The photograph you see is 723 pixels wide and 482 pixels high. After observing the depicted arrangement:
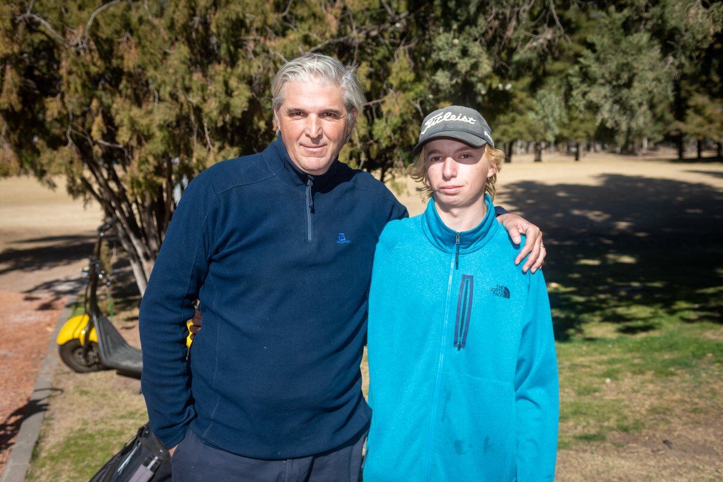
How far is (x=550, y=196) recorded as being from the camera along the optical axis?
29062mm

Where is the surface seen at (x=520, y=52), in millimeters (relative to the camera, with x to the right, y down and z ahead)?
(2067, -2442, 8070)

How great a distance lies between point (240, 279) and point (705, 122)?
182 feet

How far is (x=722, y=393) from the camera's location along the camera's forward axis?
586cm

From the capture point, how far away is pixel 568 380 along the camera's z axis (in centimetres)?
646

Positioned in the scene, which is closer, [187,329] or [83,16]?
[187,329]

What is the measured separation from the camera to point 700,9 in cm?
679

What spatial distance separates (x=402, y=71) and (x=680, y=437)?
4804 mm

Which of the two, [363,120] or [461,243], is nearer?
[461,243]

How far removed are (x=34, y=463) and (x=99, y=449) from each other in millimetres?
490

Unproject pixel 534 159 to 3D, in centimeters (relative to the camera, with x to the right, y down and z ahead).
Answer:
(1919, -904, 6894)

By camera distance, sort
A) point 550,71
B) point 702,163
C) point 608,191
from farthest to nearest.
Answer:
point 702,163
point 608,191
point 550,71

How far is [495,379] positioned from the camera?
2.21 m

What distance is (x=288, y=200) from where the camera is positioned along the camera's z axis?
2.23m

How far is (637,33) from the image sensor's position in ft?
24.7

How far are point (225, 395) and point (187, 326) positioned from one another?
0.96ft

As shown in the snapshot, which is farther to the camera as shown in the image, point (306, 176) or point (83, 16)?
point (83, 16)

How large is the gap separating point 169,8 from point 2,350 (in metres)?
5.10

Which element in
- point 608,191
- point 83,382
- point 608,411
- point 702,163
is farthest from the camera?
point 702,163

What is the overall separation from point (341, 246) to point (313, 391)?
524 millimetres

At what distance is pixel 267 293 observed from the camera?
84.5 inches

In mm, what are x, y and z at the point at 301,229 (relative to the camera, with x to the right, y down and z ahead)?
(-212, -42, 2205)

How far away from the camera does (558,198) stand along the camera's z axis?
27953mm
